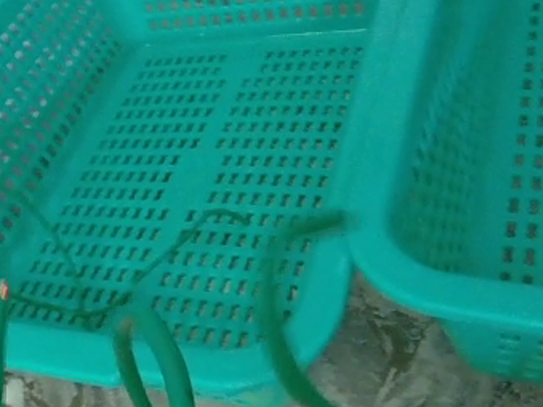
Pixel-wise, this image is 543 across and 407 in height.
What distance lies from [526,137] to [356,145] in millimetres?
161

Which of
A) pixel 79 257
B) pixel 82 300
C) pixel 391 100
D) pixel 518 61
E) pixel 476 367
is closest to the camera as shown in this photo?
pixel 391 100

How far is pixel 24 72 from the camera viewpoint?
397 mm

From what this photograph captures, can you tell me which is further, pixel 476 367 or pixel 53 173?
pixel 53 173

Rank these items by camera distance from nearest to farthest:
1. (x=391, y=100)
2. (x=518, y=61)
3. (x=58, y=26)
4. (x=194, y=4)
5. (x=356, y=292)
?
(x=391, y=100)
(x=356, y=292)
(x=518, y=61)
(x=58, y=26)
(x=194, y=4)

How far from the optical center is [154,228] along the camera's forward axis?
36.4cm

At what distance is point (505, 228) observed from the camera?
310mm

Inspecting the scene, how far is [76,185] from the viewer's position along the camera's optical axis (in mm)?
408

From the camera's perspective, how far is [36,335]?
20.0 cm

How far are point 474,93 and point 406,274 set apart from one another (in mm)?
178

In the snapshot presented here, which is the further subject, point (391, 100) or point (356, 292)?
point (356, 292)

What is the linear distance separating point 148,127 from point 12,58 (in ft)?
0.324

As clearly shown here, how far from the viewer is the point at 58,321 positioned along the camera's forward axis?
0.336 m

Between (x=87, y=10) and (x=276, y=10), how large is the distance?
0.451 ft

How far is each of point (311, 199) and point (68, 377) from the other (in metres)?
0.192

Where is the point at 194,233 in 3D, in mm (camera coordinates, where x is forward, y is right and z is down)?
(355, -44, 17)

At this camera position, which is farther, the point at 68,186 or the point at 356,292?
the point at 68,186

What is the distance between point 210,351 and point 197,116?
26.7cm

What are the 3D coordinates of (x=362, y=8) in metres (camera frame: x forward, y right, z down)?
(0.440, 0.060, -0.131)

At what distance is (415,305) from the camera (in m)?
0.175

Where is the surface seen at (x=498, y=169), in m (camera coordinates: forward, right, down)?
(0.335, 0.115, -0.017)

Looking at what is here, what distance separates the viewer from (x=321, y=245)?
199mm

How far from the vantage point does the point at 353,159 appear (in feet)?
0.724
